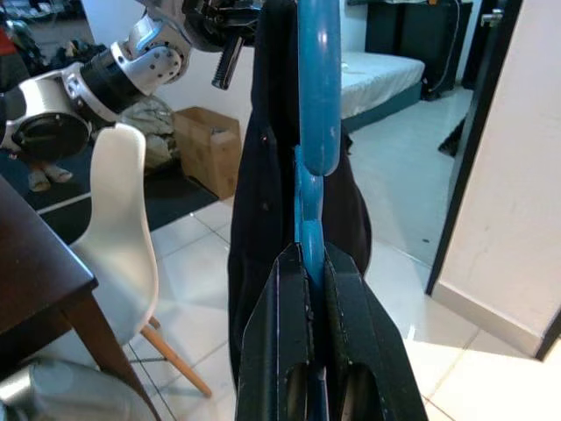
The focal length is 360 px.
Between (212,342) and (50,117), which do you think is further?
(212,342)

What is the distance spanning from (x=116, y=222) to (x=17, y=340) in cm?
43.7

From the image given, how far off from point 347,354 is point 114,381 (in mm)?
593

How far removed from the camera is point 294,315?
0.071 meters

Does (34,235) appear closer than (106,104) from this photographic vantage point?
No

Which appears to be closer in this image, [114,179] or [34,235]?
[34,235]

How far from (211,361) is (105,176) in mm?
595

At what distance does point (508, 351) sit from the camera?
38.59 inches

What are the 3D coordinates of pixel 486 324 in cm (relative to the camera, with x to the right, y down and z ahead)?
(59.8, 34.5, 102.0)

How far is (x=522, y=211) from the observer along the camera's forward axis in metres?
0.873

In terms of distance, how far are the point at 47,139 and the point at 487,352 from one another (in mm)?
1131

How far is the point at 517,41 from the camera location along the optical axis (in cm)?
78.4

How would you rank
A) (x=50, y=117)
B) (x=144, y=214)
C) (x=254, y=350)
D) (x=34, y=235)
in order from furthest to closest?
(x=144, y=214) → (x=34, y=235) → (x=50, y=117) → (x=254, y=350)

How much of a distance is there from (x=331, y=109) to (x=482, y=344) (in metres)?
1.153

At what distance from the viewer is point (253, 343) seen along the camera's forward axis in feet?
0.227

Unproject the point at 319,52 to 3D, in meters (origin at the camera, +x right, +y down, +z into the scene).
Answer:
(0.009, -0.034, 0.079)

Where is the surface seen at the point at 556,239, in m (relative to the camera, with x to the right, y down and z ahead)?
(0.662, 0.083, 0.844)

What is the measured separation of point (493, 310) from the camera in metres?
0.994

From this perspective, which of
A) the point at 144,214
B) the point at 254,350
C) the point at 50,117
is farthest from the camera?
the point at 144,214

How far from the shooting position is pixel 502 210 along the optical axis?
90.5 centimetres

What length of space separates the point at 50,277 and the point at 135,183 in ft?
1.142

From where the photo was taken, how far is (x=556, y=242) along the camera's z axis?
0.846 metres

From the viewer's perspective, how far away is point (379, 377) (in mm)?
61
